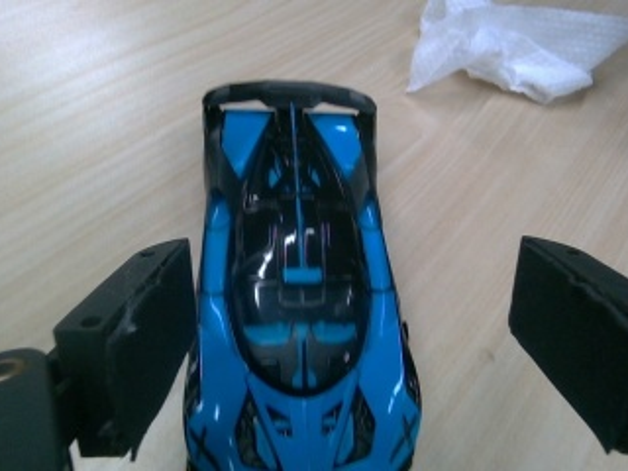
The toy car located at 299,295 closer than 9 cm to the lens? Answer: No
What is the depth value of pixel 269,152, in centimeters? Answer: About 15.4 cm
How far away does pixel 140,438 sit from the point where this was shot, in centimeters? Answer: About 7.1 cm
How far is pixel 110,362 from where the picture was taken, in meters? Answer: About 0.063 m
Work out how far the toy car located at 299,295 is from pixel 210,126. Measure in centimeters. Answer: About 7.7 cm
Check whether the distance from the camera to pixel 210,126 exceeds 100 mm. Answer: Yes
